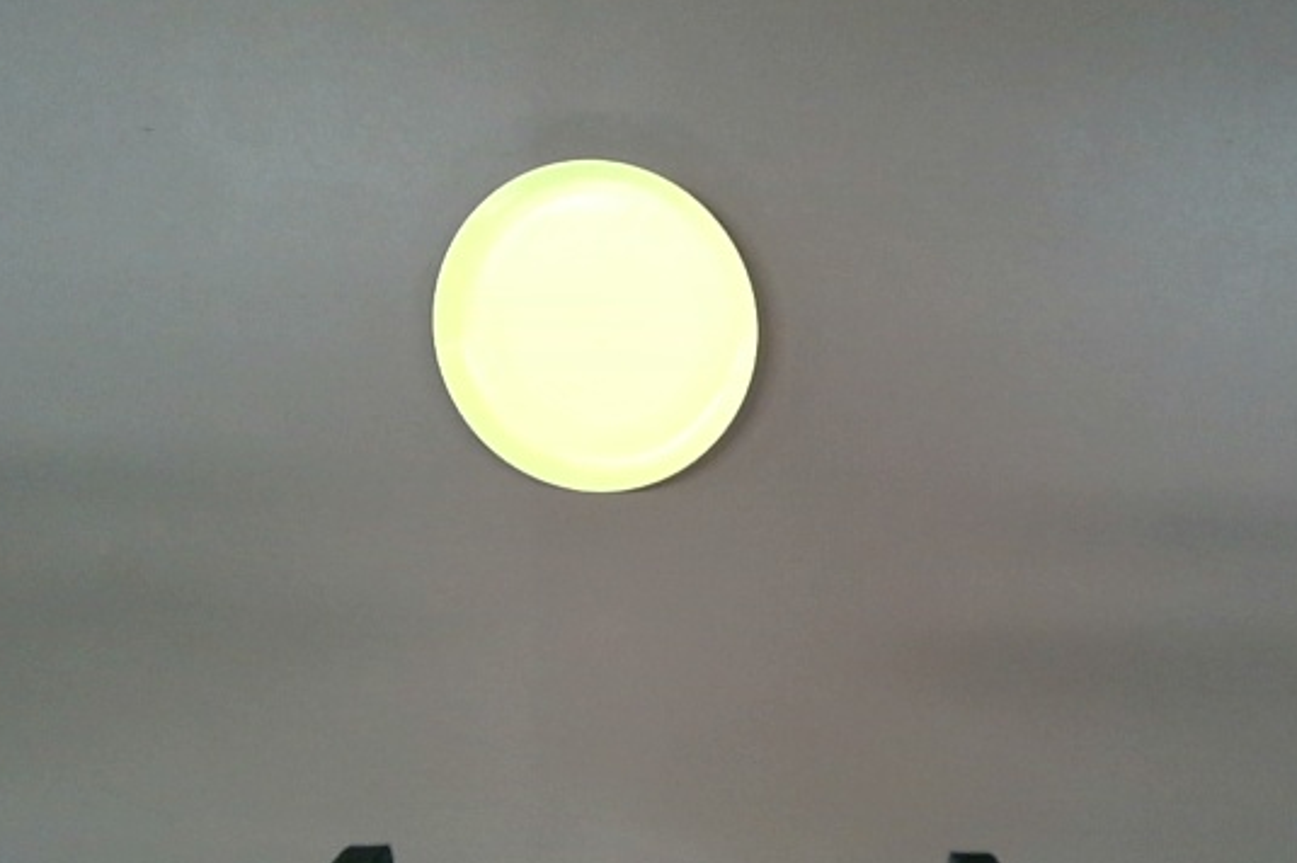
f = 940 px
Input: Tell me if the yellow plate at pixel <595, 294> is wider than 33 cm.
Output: No.
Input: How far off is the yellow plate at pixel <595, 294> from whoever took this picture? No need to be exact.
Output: 0.54 m.
